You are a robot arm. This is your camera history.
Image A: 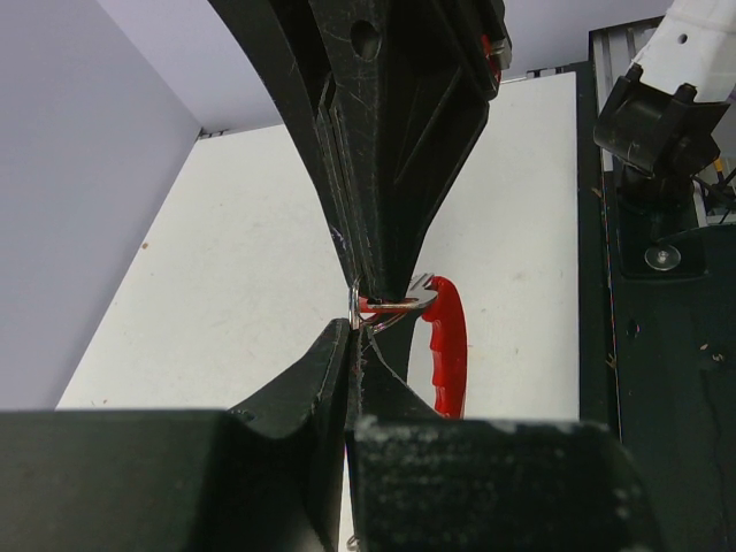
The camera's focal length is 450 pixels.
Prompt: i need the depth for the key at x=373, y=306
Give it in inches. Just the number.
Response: 6.3

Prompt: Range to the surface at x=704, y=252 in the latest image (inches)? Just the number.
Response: 16.8

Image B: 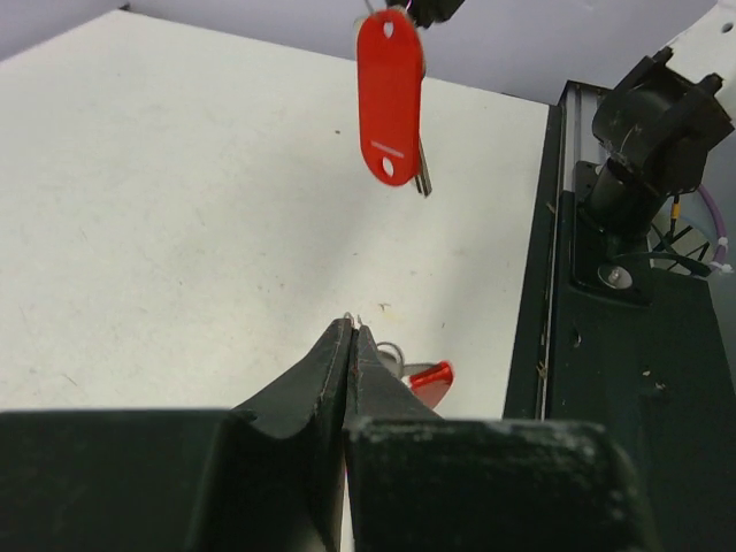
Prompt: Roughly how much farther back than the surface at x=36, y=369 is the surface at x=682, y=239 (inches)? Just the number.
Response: 5.4

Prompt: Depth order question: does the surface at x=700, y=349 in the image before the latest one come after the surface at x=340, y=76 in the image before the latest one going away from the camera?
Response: yes

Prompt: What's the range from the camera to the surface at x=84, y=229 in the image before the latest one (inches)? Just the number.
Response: 27.9

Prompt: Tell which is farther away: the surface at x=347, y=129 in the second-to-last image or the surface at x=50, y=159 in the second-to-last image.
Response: surface at x=50, y=159 in the second-to-last image

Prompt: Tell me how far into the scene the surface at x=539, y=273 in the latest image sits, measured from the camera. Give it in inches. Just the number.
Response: 15.9

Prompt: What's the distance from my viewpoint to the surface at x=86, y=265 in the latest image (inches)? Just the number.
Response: 14.7

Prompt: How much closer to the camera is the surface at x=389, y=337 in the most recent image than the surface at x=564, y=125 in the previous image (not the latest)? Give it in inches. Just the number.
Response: 9.0

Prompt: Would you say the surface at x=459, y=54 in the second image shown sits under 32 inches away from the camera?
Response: yes

